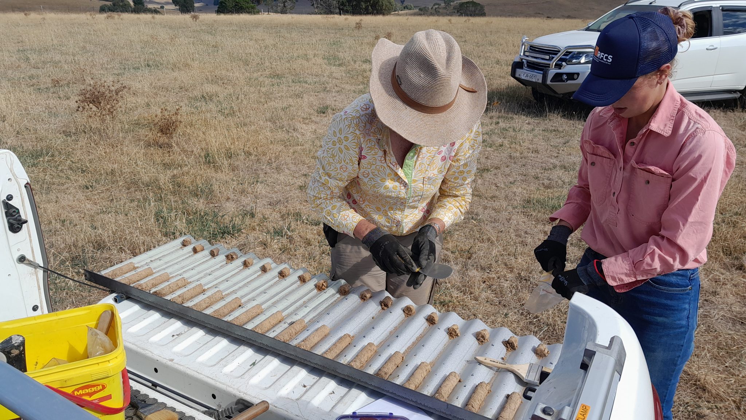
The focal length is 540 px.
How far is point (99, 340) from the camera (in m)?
1.82
